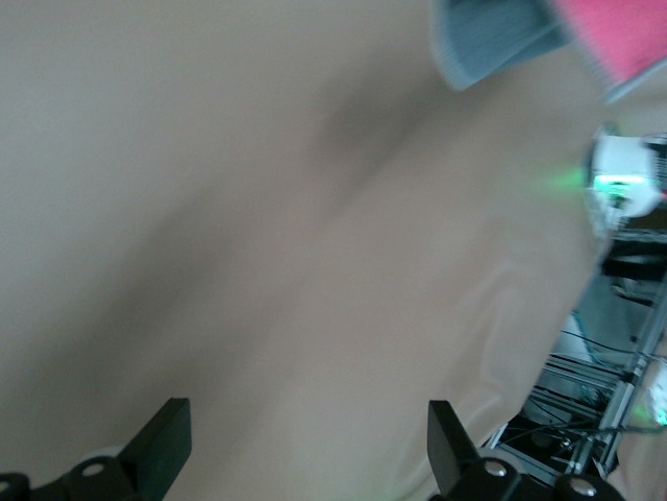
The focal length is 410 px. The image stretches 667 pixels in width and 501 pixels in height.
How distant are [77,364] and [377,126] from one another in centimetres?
44.3

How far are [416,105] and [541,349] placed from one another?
604mm

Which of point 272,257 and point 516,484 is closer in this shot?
point 516,484

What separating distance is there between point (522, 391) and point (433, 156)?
54.5 centimetres

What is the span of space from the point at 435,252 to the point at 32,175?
1.694ft

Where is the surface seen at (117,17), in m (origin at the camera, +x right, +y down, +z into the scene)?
(-0.200, -0.216, 0.365)

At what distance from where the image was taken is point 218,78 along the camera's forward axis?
1.383ft

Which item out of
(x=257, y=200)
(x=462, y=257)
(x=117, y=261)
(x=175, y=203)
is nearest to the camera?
(x=117, y=261)

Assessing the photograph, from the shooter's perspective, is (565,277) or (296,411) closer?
(296,411)

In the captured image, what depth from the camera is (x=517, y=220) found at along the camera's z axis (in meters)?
0.770

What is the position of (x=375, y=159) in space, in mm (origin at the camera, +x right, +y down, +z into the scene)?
(53, -131, 554)

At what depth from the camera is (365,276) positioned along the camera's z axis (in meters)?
0.562

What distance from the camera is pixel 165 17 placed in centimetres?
38.7

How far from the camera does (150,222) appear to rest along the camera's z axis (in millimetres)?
397

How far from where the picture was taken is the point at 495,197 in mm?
723

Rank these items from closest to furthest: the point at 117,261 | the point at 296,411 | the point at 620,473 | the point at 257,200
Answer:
the point at 117,261
the point at 257,200
the point at 296,411
the point at 620,473

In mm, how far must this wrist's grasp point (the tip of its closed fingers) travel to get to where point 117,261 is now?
300

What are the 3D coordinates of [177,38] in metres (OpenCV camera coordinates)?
(-0.157, -0.214, 0.395)

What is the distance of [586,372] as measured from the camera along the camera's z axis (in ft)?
5.071

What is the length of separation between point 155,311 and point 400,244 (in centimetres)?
34.3

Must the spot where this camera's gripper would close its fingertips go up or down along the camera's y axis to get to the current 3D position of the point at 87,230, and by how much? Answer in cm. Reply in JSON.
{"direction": "up", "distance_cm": 8.5}

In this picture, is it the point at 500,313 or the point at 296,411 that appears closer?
the point at 296,411

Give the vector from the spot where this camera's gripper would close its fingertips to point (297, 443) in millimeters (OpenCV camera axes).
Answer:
(-41, 181, 357)

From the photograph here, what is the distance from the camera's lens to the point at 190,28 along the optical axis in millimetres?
401

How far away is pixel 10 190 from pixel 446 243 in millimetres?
554

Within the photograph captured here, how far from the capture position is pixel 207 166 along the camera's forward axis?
0.424 m

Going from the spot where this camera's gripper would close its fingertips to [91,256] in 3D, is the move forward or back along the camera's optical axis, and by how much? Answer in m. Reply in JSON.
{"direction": "forward", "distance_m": 0.205}
